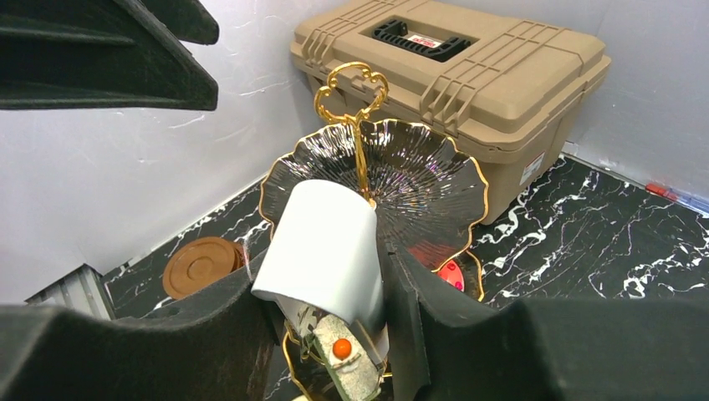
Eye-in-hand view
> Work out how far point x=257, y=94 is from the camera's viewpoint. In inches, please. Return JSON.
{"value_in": 26.0}
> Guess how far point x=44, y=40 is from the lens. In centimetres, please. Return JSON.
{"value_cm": 11.6}
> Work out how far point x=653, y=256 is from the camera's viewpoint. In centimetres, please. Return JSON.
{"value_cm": 47.8}
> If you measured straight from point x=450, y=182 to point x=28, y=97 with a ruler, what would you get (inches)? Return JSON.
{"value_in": 9.6}
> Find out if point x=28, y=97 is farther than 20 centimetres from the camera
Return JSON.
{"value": false}
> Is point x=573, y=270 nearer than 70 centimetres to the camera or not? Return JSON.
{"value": true}
